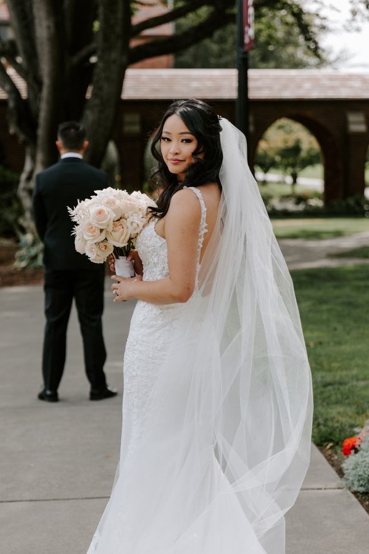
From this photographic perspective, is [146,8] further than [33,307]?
Yes

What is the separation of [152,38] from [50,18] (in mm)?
31808

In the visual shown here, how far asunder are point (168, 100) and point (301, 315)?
69.5 feet

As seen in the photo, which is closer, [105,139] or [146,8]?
[105,139]

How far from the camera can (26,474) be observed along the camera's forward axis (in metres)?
5.07

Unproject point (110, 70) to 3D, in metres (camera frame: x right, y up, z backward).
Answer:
(-1.26, 3.49, -13.75)

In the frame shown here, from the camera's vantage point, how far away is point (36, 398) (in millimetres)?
6868

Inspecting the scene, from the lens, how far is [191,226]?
9.69ft

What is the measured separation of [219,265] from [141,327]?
406mm

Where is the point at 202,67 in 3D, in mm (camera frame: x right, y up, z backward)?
(1149, 13257, -51388)

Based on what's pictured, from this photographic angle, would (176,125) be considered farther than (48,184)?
No

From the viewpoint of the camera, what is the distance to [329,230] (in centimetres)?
2364

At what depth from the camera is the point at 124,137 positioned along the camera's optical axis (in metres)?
29.9

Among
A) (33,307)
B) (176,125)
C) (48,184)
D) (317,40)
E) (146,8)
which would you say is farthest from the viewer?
(146,8)

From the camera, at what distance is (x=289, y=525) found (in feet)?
13.9

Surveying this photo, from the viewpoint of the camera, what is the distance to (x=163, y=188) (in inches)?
127

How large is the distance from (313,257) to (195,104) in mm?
13943

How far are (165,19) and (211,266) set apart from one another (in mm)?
12808

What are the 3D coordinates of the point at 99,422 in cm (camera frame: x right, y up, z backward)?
(-65, -111, -615)

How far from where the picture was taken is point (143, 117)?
30250 millimetres

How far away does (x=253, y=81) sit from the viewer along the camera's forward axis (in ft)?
103

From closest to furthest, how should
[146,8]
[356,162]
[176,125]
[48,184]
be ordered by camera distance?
[176,125]
[48,184]
[356,162]
[146,8]

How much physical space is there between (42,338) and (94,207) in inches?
253
